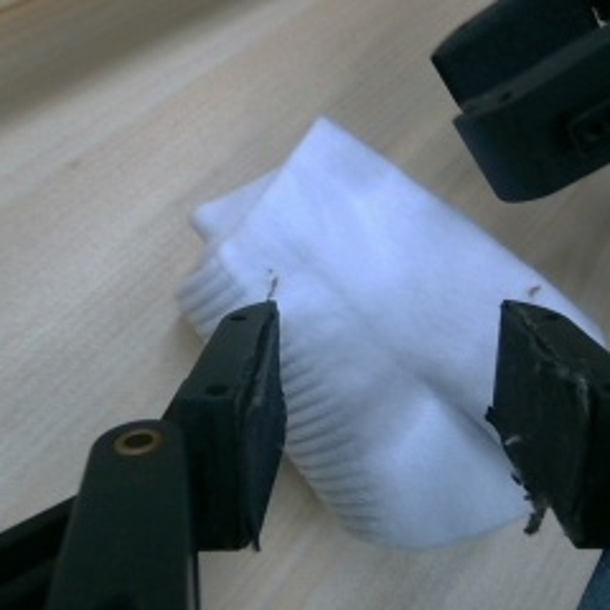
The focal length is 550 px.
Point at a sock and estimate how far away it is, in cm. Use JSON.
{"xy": [379, 288], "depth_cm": 12.1}
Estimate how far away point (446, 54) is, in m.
0.146
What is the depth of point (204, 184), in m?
0.159
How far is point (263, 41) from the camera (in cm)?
18.4
